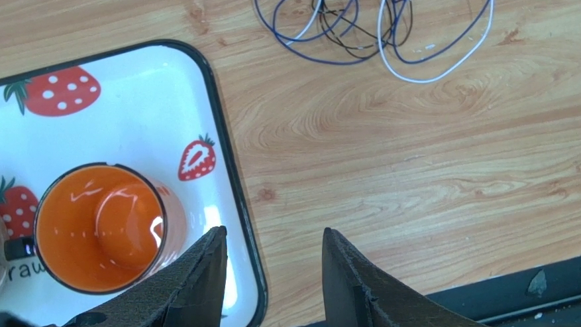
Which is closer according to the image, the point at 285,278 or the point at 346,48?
the point at 285,278

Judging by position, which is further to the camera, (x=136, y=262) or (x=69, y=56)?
(x=69, y=56)

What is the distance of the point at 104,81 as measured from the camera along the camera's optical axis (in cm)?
37.5

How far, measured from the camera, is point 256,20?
39.2 centimetres

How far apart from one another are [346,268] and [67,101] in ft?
1.154

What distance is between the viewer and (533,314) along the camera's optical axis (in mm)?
372

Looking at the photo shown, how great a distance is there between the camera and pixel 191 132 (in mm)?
373

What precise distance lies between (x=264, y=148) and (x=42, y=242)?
0.613 feet

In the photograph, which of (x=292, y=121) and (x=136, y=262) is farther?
(x=292, y=121)

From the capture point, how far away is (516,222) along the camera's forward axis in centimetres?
37.8

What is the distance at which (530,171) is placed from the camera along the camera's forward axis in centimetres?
38.5

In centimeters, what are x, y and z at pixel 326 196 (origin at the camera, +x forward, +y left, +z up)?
(37.5, -3.1, -2.9)

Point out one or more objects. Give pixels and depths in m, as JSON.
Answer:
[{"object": "orange cup", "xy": [100, 226], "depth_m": 0.351}, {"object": "white strawberry tray", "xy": [145, 83], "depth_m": 0.376}]

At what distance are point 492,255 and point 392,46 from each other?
0.668ft

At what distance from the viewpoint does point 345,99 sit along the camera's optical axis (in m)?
0.386

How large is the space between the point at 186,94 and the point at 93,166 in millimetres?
121

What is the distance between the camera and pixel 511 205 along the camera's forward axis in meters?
0.380

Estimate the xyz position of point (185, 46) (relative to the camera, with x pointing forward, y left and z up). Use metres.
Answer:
(0.371, 0.091, 0.100)
